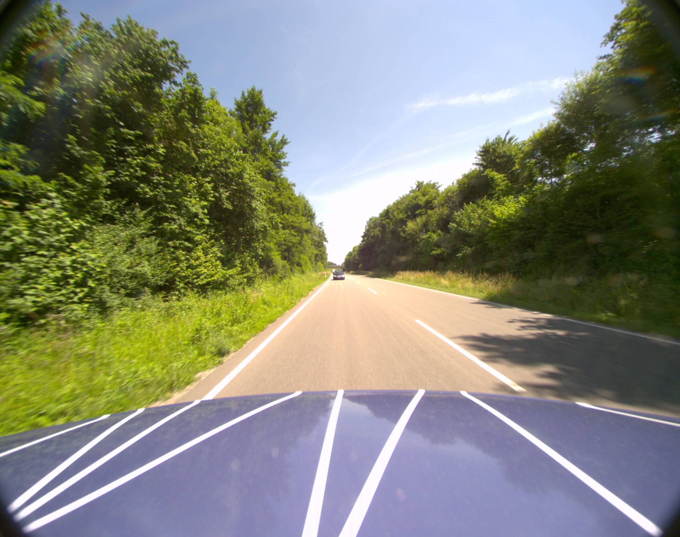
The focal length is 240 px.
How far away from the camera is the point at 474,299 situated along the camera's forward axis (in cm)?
1164

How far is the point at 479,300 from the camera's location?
11.2m

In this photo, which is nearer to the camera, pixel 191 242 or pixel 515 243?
pixel 191 242

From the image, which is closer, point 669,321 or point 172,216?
point 669,321

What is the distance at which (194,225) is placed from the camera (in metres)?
11.2

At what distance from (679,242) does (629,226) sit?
3169 millimetres

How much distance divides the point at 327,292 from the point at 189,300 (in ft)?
33.0

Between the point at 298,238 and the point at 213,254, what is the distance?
18.3 meters

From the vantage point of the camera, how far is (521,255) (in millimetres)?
15200

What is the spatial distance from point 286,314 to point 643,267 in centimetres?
1362

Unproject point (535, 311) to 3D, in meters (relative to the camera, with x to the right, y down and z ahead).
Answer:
(6.59, 1.36, 8.12)

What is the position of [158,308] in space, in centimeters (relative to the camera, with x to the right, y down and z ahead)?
(-608, 123, 792)

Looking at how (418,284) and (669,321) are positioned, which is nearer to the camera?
(669,321)

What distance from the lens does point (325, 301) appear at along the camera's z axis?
12.3 metres

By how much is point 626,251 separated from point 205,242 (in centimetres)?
1820

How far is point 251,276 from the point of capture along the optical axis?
1546 cm

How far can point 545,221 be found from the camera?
1326 cm

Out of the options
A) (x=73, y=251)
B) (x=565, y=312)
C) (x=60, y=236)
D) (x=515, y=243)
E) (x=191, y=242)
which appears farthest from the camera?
(x=515, y=243)

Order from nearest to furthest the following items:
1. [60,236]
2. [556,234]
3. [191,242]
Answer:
[60,236]
[191,242]
[556,234]

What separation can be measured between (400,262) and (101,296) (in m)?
37.4

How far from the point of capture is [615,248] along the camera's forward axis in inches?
425

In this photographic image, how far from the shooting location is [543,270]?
13043 mm

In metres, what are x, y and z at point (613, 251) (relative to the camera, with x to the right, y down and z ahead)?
(11.55, -0.82, 10.14)
